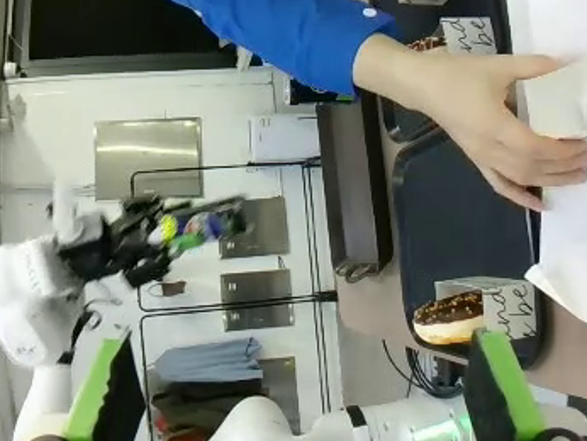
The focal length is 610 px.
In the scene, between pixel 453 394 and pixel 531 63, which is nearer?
pixel 531 63

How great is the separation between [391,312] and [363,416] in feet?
0.895

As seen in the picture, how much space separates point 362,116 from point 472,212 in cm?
36.0

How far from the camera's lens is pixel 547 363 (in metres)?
0.530

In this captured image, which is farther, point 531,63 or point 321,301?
point 321,301

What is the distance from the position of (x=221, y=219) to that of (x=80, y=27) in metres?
3.395

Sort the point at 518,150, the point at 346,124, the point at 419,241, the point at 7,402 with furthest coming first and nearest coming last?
the point at 7,402 > the point at 346,124 > the point at 419,241 > the point at 518,150

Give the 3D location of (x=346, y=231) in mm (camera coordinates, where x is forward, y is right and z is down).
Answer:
(1138, 99, 21)

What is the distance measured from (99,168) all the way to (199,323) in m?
1.140

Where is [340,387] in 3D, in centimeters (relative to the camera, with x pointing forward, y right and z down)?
(368.8, 28.7, 103.2)

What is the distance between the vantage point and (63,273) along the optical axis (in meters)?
0.754

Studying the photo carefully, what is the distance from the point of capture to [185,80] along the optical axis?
379.0 centimetres

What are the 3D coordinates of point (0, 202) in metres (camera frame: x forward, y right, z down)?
(3.562, -1.837, -0.089)

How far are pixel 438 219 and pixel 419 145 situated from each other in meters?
0.100

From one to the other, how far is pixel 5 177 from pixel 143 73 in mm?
1098

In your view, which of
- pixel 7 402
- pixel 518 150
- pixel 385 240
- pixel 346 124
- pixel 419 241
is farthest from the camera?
pixel 7 402

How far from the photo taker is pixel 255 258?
3.597 meters

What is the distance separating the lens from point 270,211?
3.624 m

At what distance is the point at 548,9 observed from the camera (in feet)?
1.461

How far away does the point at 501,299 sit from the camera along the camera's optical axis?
53.9 centimetres

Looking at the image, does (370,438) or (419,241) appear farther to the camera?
(370,438)

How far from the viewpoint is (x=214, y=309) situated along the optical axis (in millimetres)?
3538

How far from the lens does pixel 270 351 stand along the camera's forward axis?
3597 millimetres
